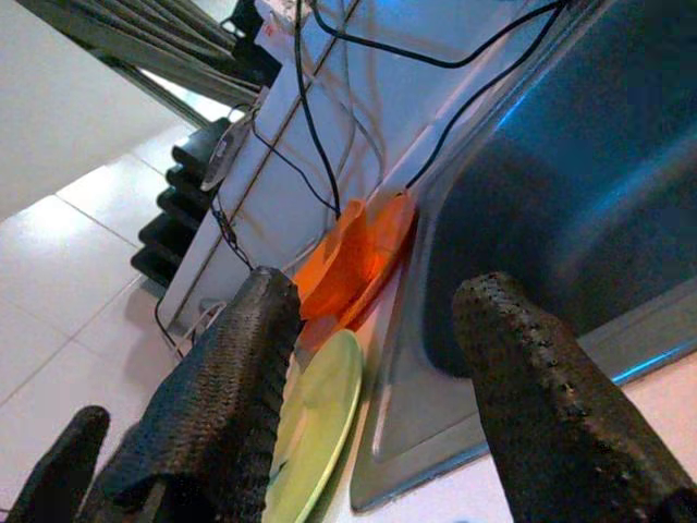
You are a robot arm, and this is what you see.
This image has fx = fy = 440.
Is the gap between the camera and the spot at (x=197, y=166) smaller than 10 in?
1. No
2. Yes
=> 1.
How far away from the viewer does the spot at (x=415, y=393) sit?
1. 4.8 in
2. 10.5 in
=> 2.
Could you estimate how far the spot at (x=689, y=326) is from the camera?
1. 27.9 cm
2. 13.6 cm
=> 2.
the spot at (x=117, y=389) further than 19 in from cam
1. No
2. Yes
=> 2.
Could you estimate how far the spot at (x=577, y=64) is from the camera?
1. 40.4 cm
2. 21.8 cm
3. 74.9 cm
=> 1.
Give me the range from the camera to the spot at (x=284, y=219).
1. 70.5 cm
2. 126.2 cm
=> 1.
